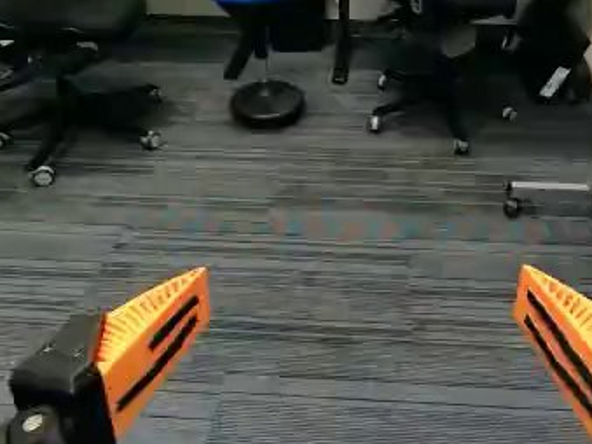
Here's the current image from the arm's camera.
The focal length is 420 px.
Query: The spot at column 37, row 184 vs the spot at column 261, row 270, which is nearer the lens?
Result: The spot at column 261, row 270 sits closer.
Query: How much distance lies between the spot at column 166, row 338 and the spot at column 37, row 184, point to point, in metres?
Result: roughly 1.68 meters
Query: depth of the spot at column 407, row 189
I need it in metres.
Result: Roughly 1.44 meters.
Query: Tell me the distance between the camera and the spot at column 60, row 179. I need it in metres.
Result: Approximately 1.62 meters.
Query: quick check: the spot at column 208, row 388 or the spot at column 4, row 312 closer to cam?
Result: Going with the spot at column 208, row 388.
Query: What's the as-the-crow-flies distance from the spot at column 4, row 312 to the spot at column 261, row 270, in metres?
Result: 0.68 meters or so.
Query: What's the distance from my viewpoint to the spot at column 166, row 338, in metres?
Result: It's about 0.17 meters away.
